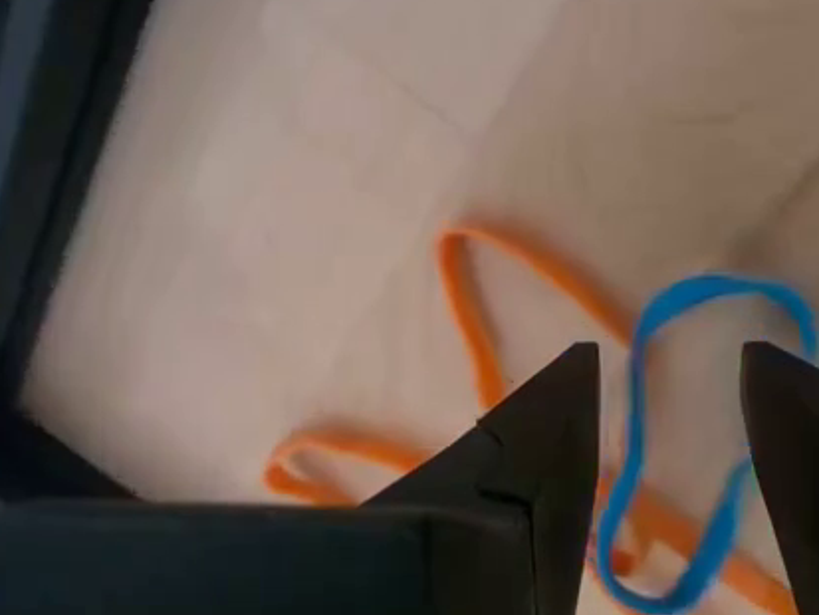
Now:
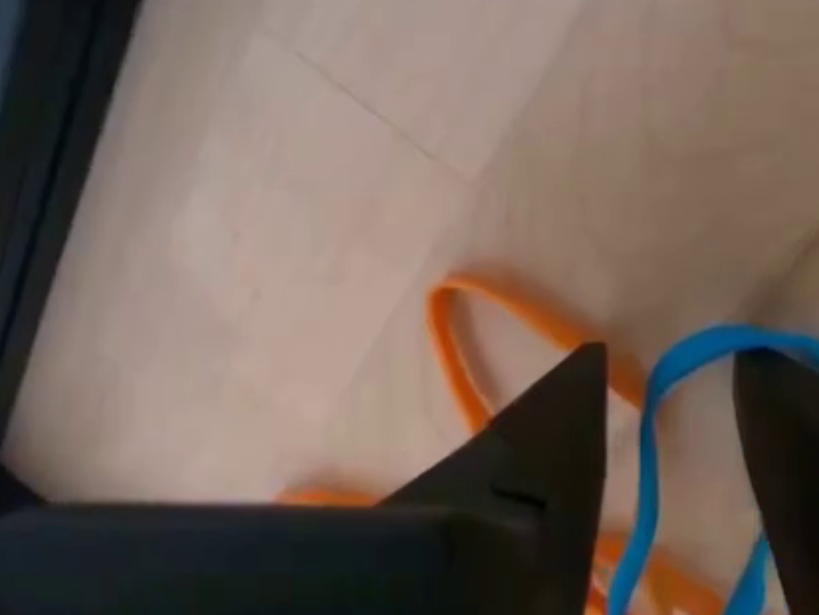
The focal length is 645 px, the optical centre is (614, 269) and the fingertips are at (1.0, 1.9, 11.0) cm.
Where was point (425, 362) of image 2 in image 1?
[431, 299]
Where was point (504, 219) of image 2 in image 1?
[505, 174]
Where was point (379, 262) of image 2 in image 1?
[390, 210]
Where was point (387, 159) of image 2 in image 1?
[397, 119]
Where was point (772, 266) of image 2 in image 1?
[751, 220]
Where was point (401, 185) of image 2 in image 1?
[411, 139]
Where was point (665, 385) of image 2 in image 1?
[653, 328]
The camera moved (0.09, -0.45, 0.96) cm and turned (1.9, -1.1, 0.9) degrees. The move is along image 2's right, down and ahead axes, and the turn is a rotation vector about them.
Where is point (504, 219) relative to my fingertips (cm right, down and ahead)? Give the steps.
In image 1: (505, 174)
Lens distortion: small
Corrected for the turn = (505, 174) rotated by (-1.9, 1.1, -0.9) degrees = (517, 198)
Disparity in y = 198 - 219 = -21 px
Pixels from centre = 198 - 269 = -71 px
Depth = (focal length * move down - pixels from centre * move ahead) / disparity = (645 * (-0.45) - (-71) * 0.96) / (-21) = (-290.25 - (-68.16)) / (-21) = -222.09 / (-21) = 10.6 cm
Right of the camera = (x - centre x) * depth / focal length = (504 - 614) * 10.6 / 645 = -1.8 cm
Down from the camera = (y - centre y) * depth / focal length = (219 - 269) * 10.6 / 645 = -0.8 cm
From the fingertips = (right, down, depth) - fingertips = (-1.8, -0.8, 10.6) - (1.0, 1.9, 11.0) = (-2.8, -2.7, -0.4) cm
Between the fingers? no
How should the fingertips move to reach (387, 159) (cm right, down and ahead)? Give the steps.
In image 1: (397, 119)
Lens distortion: small
Corrected for the turn = (397, 119) rotated by (-1.9, 1.1, -0.9) degrees = (410, 146)
Disparity in x = 410 - 387 = 23 px
Pixels from centre = 410 - 614 = -204 px
Depth = (focal length * move right - pixels from centre * move ahead) / disparity = (645 * 0.09 - (-204) * 0.96) / 23 = (58.05 - (-195.84)) / 23 = 253.89 / 23 = 11.0 cm
Right of the camera = (x - centre x) * depth / focal length = (387 - 614) * 11.0 / 645 = -3.9 cm
Down from the camera = (y - centre y) * depth / focal length = (159 - 269) * 11.0 / 645 = -1.9 cm
From the fingertips = (right, down, depth) - fingertips = (-3.9, -1.9, 11.0) - (1.0, 1.9, 11.0) = (-4.9, -3.8, 0.0) cm
Between the fingers? no
